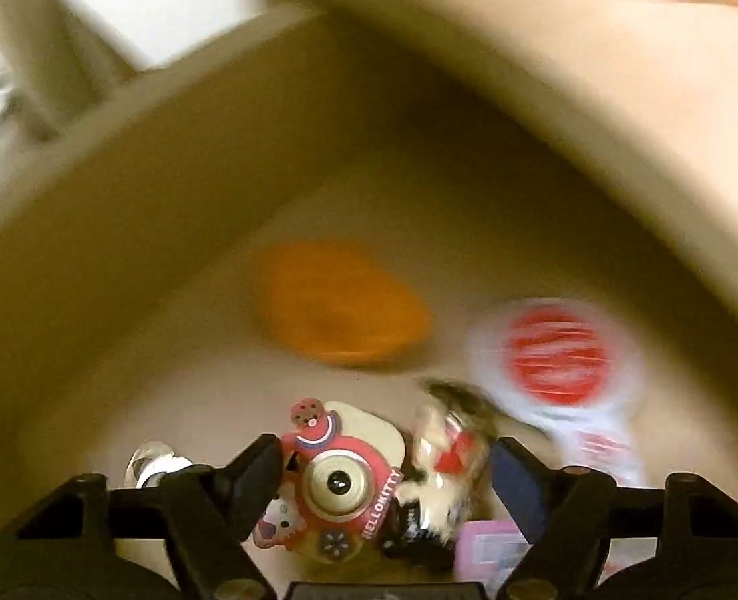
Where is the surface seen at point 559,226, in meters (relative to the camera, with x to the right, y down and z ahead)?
(0.093, -0.037, 0.229)

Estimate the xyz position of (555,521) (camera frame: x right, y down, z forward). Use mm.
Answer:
(30, 35, 70)

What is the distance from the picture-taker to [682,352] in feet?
0.640

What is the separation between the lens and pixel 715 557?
52 millimetres

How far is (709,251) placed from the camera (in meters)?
0.106

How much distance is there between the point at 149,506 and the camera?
0.076 meters

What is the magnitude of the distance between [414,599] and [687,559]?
40 millimetres

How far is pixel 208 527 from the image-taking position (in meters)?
0.070

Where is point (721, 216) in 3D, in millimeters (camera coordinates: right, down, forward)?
(88, -23, 101)

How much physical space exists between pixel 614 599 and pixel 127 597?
0.205 feet

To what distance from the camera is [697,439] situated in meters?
0.177

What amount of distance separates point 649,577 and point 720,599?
0.037 ft

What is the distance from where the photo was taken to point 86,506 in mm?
68

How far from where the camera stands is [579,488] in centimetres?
8.0

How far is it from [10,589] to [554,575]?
0.075 metres

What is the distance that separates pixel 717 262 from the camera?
10.6cm
